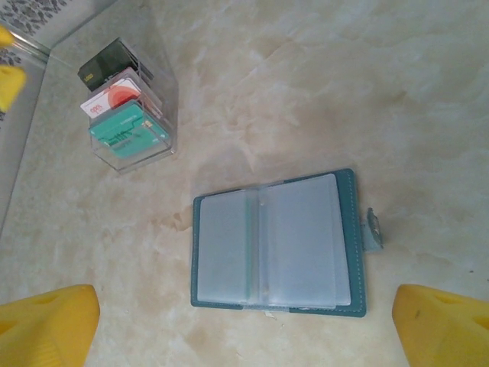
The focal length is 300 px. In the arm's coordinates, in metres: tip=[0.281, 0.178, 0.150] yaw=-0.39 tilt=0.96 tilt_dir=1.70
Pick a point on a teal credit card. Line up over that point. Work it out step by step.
Teal credit card: at (127, 130)
Spot straight below the gripper: (362, 295)
Gap right in the image ≈ -0.233 m
Gap up in the image ≈ 0.182 m
Image right, in the arm's axes = (cos(yaw), sin(yaw)) = (cos(-0.39), sin(-0.39)) = (0.925, -0.380)
Image up, in the arm's axes = (-sin(yaw), cos(yaw)) = (0.380, 0.925)
Move = gap right × image right + gap up × image up = -0.233 × (0.925, -0.380) + 0.182 × (0.380, 0.925) = (-0.146, 0.257) m
New position = tip + move = (0.281, 0.178) + (-0.146, 0.257) = (0.135, 0.435) m
Length of the move = √((-0.146)² + 0.257²) = 0.296 m
Lined up before moving (within 0.02 m)? 0.296 ≥ 0.02, so no
